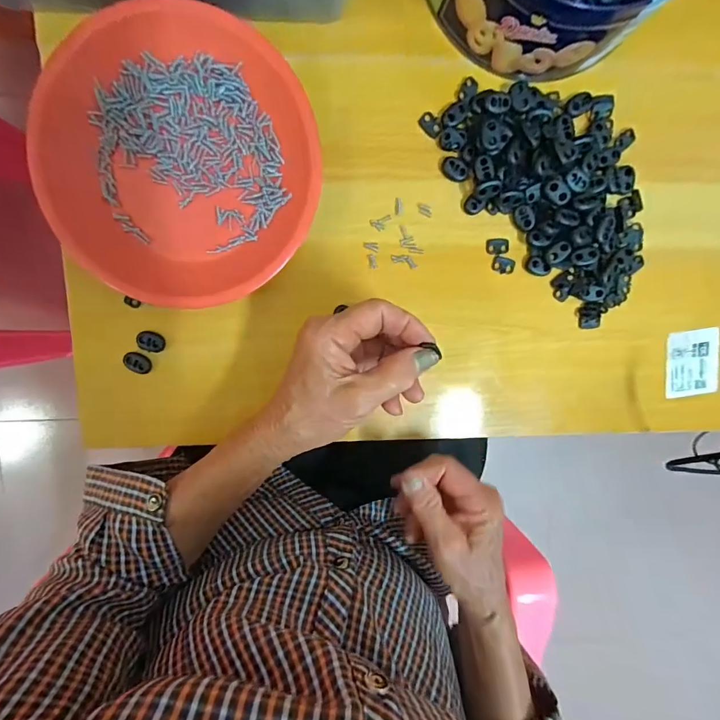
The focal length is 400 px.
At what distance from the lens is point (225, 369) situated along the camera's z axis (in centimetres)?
32.0

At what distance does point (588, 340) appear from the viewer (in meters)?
0.370

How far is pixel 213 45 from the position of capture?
0.934 feet

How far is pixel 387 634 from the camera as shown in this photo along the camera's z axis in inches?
11.17

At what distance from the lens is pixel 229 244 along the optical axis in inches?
12.30

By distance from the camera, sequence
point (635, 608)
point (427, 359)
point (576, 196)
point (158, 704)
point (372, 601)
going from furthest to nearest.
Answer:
point (635, 608) > point (576, 196) > point (372, 601) > point (427, 359) > point (158, 704)

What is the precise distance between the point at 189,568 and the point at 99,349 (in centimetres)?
19.0

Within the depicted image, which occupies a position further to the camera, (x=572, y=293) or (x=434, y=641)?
(x=572, y=293)

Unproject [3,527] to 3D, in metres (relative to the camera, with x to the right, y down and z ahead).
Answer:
(-1.220, 0.575, 1.241)

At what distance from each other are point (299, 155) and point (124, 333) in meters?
0.191

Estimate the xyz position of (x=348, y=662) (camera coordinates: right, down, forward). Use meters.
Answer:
(-0.006, 0.154, 0.194)

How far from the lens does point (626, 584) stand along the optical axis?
3.482 feet

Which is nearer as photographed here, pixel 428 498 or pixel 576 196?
pixel 428 498

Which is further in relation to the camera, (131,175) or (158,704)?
(131,175)

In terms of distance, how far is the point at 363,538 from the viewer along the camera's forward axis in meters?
0.358

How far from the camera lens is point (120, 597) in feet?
0.838

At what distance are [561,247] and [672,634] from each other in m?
1.257

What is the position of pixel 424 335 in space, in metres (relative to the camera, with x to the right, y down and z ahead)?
(0.041, -0.015, 0.269)

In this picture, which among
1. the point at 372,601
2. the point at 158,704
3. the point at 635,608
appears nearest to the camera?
the point at 158,704

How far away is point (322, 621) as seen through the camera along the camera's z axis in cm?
27.1

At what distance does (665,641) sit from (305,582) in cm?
127.1

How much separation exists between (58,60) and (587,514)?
1284mm

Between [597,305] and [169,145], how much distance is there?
36.2cm
